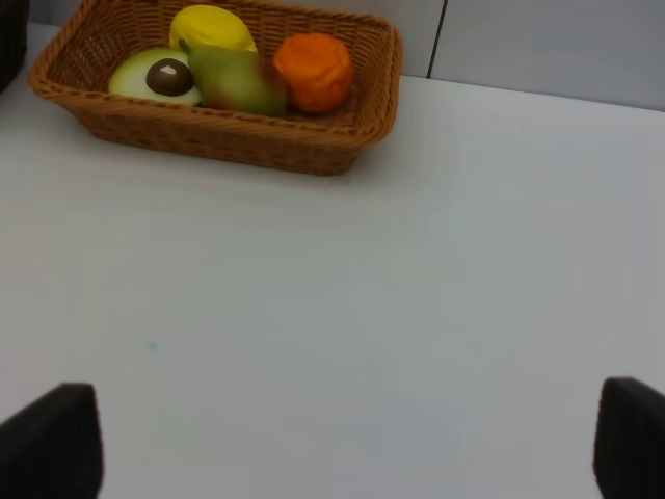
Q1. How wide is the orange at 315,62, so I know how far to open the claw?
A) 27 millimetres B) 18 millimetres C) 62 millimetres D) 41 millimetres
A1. C)

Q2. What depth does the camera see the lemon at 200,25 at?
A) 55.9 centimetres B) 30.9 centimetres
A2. A)

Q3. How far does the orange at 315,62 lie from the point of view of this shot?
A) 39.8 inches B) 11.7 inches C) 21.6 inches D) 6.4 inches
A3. C)

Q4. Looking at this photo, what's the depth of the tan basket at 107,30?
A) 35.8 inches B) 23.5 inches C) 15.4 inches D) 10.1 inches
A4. B)

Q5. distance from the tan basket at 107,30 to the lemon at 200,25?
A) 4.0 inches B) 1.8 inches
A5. A)

